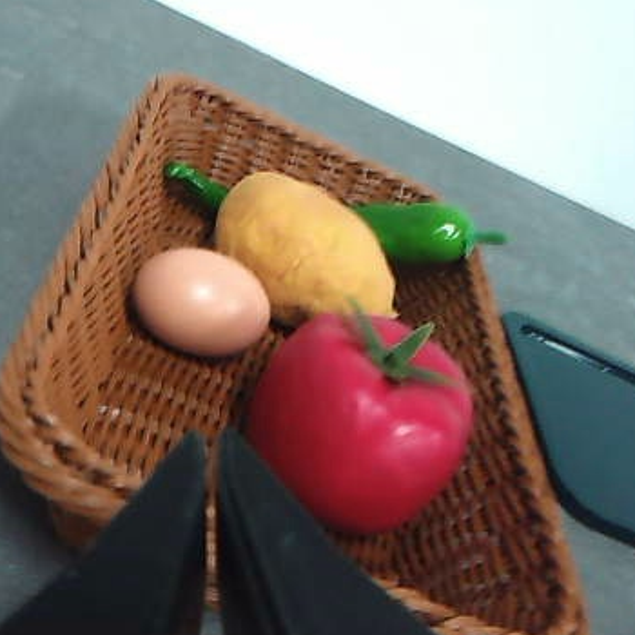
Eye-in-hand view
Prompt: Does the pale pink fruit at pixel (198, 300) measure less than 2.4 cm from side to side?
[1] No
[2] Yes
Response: [1] No

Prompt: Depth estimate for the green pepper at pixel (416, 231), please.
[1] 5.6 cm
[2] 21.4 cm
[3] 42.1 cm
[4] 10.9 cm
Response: [3] 42.1 cm

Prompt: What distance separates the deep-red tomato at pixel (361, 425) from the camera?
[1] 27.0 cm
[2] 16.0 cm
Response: [1] 27.0 cm

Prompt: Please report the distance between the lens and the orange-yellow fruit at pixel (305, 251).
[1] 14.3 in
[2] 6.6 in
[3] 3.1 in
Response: [1] 14.3 in

